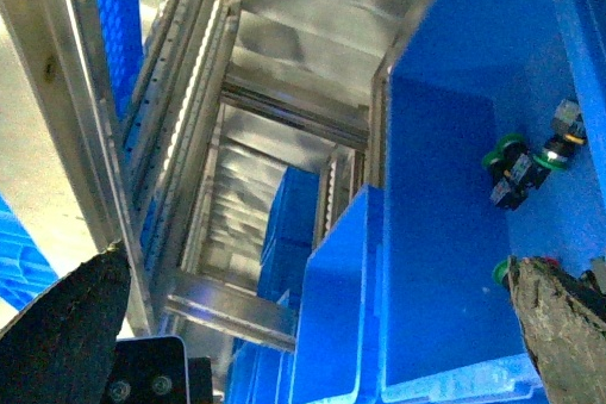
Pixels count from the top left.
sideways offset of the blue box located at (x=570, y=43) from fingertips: Right by 189 millimetres
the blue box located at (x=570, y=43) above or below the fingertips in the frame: Above
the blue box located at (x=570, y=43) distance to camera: 321 millimetres
